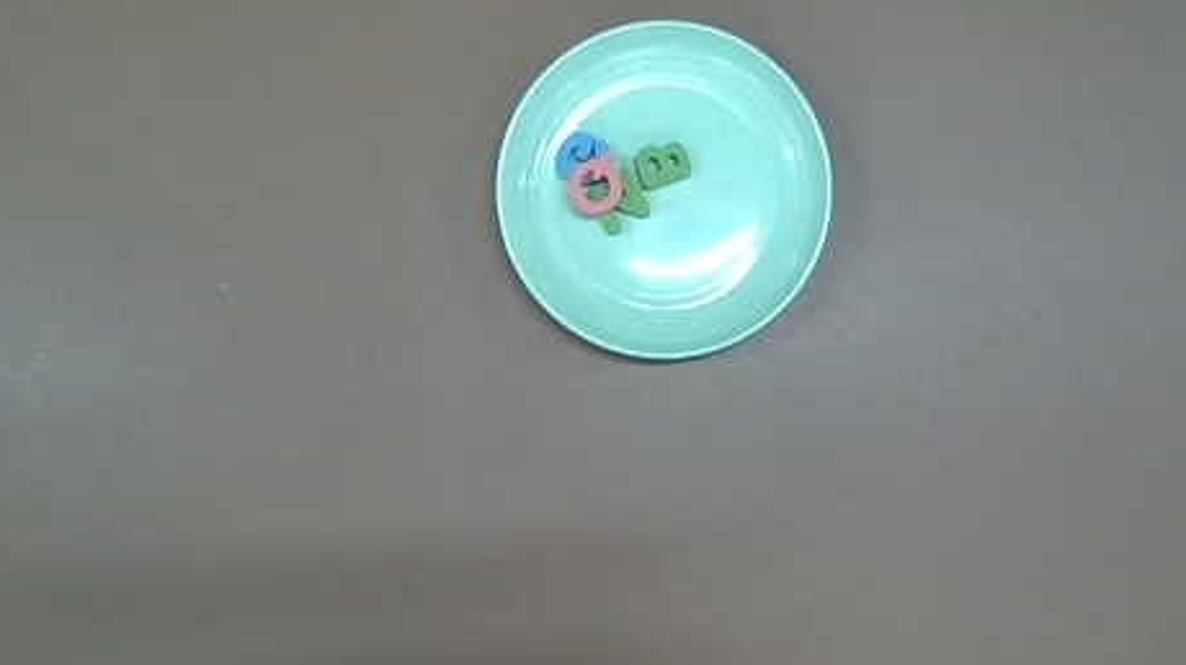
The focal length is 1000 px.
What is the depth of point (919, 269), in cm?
61.3
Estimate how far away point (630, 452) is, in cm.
61.9
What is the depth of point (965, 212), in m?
0.611
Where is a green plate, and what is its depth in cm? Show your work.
Position in the image: (725, 269)
Endpoints: (665, 21), (665, 362)
Apparent span = 362 - 21 = 341 px
Physical span ≈ 20.0 cm
Depth = focal length × physical span / apparent span = 1000 × 20.0 / 341 = 58.7 cm
